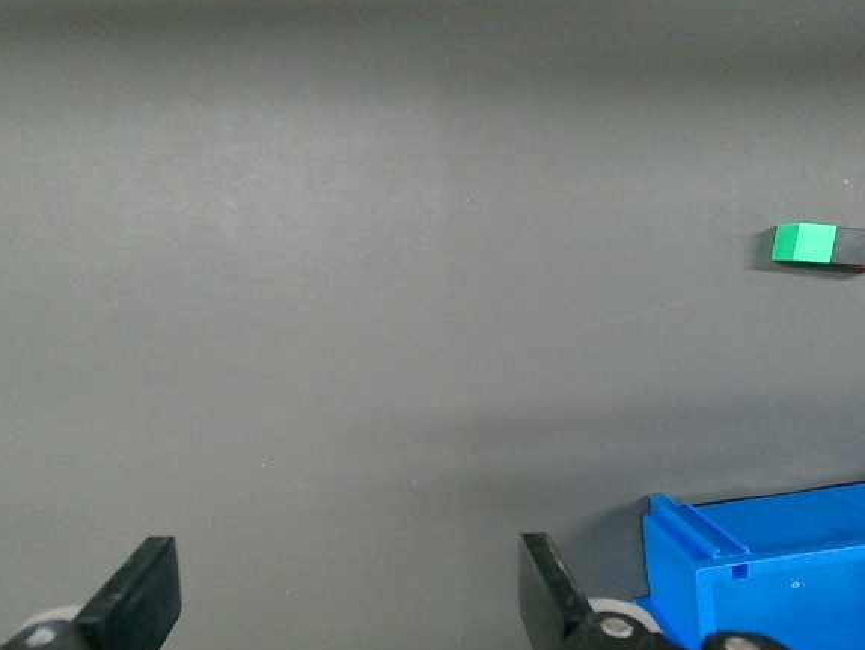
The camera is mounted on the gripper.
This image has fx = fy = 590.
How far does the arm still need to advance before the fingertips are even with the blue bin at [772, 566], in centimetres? Approximately 28.7 cm
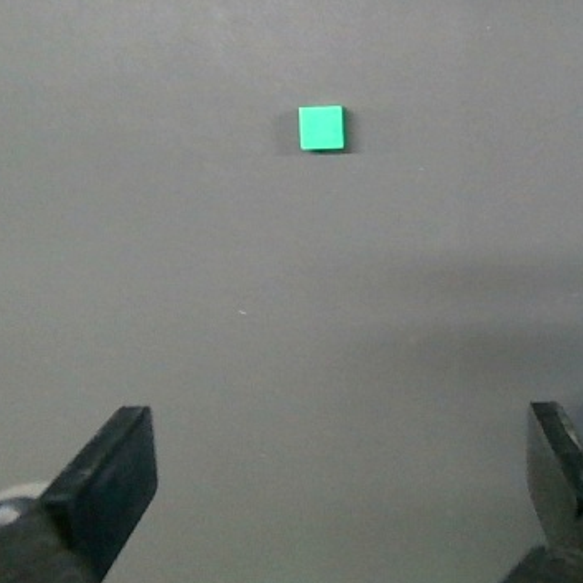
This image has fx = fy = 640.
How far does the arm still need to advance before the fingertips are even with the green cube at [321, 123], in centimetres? Approximately 38.1 cm
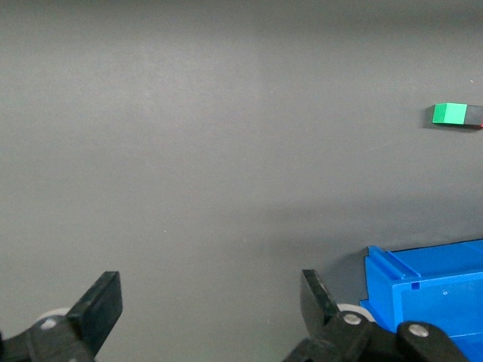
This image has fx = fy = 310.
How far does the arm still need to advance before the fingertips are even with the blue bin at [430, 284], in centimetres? Approximately 28.9 cm
